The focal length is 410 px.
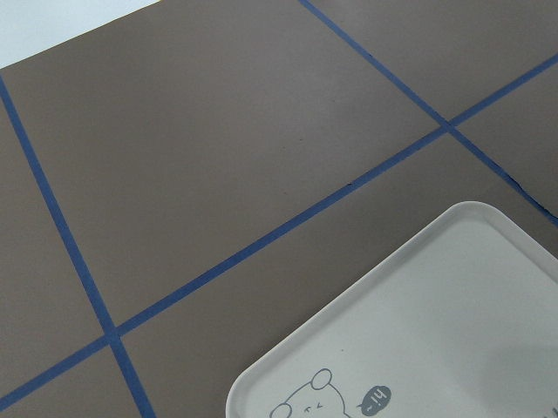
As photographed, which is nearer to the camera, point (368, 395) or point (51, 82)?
point (368, 395)

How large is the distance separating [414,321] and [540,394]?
0.107 meters

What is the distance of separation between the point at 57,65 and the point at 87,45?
0.156 ft

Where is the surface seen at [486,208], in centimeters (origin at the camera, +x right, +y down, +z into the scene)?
(19.9, -0.3, 39.0)

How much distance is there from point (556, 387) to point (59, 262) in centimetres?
44.5

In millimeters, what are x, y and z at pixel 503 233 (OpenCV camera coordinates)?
(212, 21, 383)

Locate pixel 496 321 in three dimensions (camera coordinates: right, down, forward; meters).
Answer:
(0.186, 0.095, 0.346)

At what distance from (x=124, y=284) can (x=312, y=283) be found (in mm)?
174

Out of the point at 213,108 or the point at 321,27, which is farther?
the point at 321,27

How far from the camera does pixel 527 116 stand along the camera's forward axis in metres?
0.451

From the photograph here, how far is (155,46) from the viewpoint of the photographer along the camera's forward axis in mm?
527

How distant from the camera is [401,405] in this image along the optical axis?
12.53 inches

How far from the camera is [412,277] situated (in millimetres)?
367

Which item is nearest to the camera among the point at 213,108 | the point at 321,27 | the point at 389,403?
the point at 389,403

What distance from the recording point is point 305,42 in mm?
520

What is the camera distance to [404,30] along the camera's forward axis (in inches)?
20.60

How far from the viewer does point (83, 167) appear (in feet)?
1.442

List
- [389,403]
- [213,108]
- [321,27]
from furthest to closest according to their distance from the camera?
[321,27] > [213,108] > [389,403]

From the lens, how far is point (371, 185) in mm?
416

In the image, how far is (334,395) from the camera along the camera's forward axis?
323 millimetres

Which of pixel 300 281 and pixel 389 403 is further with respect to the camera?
pixel 300 281

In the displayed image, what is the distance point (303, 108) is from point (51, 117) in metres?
0.295

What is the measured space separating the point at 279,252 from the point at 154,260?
11.9 cm
